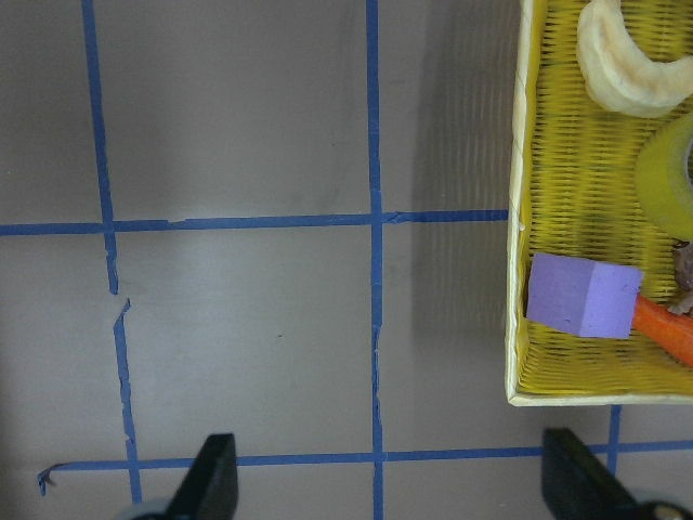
Where do I need to move, side to side and up and down, to be pointing at the tape in cm? A rough figure will do. Return JSON. Positive means right and down.
Answer: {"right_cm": 24, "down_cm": -9}
how far do the fingers have to go forward to get to the tape
[cm] A rough figure will do. Return JSON.
Answer: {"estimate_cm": 26}
